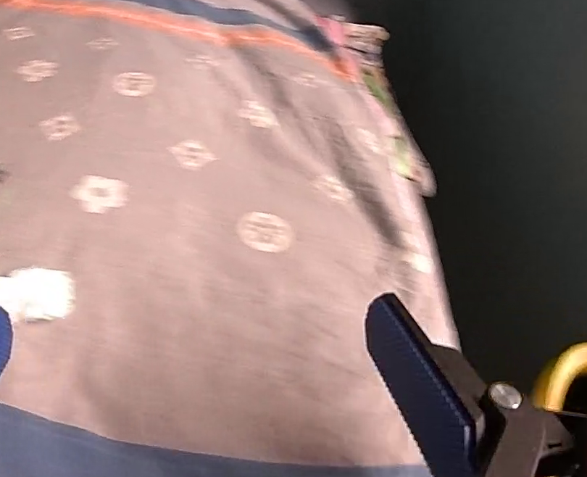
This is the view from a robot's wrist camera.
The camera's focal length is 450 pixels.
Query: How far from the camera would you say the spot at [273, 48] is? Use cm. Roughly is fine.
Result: About 66 cm from the camera.
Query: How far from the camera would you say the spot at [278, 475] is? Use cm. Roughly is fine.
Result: About 26 cm from the camera.
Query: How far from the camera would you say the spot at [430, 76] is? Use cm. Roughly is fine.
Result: About 145 cm from the camera.
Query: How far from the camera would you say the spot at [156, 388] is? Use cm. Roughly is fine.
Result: About 28 cm from the camera.
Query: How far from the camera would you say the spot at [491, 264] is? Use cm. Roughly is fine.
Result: About 94 cm from the camera.
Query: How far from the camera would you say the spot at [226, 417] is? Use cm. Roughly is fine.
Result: About 28 cm from the camera.
